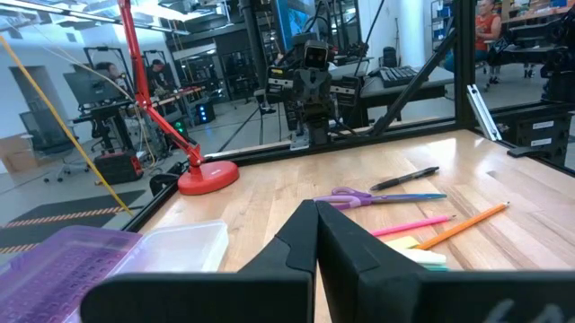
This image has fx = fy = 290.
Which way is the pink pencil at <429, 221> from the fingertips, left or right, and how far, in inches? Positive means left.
-7.1
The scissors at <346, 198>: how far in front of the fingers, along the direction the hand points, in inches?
13.5
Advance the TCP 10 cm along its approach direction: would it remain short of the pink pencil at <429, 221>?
yep
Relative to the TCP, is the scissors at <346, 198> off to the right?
yep
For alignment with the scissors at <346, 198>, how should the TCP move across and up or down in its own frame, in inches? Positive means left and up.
[-3.3, -6.5]
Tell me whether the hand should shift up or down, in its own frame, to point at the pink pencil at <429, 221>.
down
